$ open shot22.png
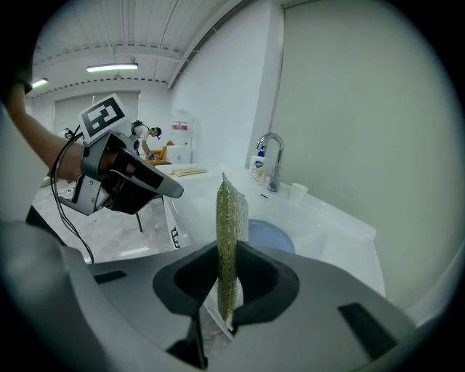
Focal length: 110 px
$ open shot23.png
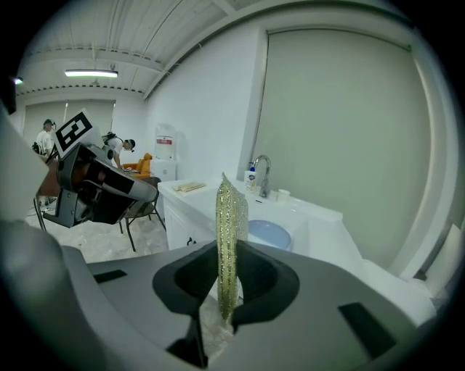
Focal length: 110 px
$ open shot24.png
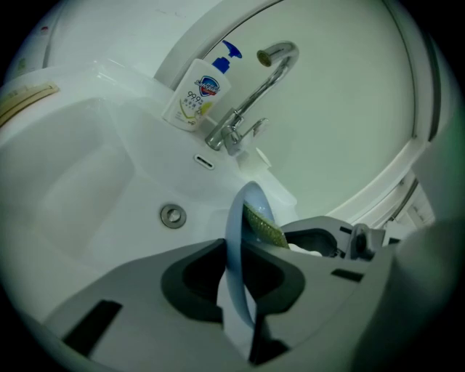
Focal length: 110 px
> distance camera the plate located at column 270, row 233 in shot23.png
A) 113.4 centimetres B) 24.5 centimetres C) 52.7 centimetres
C
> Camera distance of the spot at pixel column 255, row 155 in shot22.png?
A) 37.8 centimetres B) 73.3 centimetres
B
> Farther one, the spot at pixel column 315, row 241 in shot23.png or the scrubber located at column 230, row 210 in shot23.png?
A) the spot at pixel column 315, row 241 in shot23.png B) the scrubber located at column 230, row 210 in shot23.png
A
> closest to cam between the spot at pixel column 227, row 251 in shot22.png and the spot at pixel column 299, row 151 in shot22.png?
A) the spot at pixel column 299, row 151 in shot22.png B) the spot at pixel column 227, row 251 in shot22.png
B
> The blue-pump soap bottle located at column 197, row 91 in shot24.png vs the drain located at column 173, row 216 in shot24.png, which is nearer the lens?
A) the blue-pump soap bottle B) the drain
A
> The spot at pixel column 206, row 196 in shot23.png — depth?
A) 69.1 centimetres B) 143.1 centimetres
A
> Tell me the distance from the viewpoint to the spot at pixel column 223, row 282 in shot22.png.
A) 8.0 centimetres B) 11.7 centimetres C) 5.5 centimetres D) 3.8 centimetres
A
